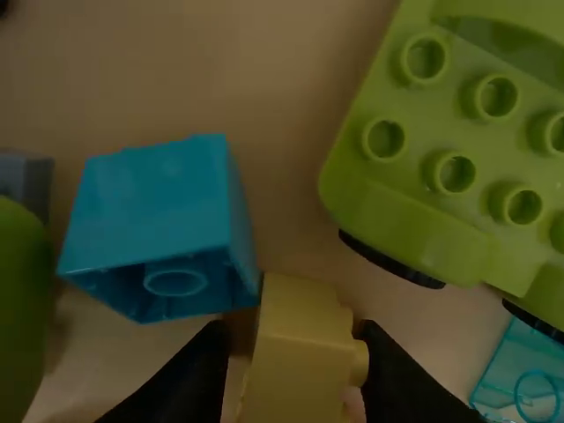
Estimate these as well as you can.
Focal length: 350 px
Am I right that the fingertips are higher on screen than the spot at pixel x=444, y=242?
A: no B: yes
A: no
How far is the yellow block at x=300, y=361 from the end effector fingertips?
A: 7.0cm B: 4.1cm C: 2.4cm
C: 2.4cm
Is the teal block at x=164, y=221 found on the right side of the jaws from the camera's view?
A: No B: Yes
A: No
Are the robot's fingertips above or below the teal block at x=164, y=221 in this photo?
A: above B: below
B: below
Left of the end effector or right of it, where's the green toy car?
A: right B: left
A: right
